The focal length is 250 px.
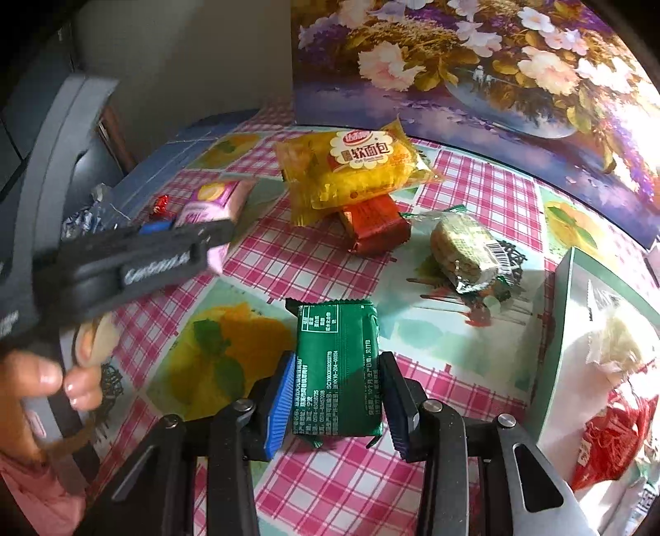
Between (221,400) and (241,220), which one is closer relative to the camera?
(221,400)

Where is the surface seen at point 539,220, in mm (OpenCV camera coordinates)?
(200, -68, 181)

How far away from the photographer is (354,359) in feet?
0.350

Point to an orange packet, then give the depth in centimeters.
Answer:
[375, 227], 16.7 centimeters

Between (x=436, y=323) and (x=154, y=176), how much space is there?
0.527 meters

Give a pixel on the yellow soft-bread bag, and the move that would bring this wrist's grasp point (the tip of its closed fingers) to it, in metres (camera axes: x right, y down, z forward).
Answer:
(355, 169), offset (0.012, -0.113, 0.019)

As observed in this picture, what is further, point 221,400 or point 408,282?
point 408,282

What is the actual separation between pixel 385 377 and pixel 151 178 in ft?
1.730

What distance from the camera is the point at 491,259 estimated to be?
0.451 feet

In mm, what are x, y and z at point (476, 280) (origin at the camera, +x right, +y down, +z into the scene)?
(85, -6, 134)

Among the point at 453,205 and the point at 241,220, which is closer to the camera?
the point at 453,205

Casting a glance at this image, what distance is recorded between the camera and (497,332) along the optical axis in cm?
13.9

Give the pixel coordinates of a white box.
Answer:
[578,330]

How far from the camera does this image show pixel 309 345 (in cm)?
11.1

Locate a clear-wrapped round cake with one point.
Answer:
(466, 252)

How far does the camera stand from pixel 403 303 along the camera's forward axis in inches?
6.31

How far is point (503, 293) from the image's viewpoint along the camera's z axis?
0.152m

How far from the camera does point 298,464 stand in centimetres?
11.6

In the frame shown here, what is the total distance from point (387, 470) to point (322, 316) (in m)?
0.091

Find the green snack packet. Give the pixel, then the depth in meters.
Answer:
(336, 367), 0.105 meters

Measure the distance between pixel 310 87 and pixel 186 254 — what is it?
347 mm

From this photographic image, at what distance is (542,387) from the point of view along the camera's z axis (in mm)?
107
